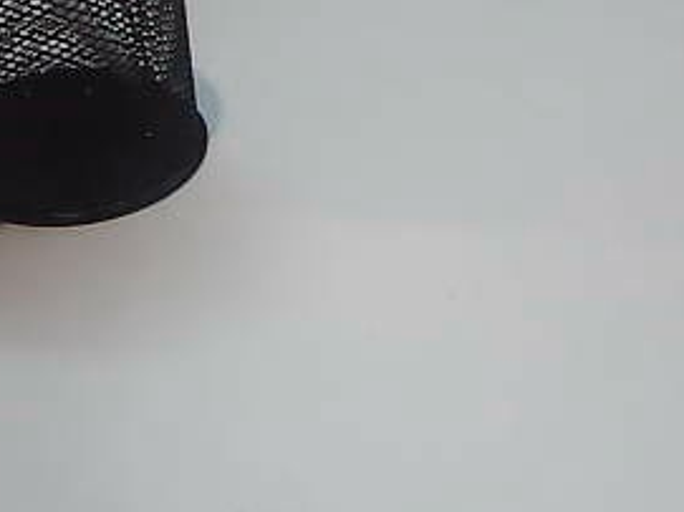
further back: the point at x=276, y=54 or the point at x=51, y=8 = point at x=276, y=54
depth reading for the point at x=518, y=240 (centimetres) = 34
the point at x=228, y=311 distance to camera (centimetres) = 31
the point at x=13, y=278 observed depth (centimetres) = 32
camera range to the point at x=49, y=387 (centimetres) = 29
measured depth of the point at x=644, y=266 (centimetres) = 33
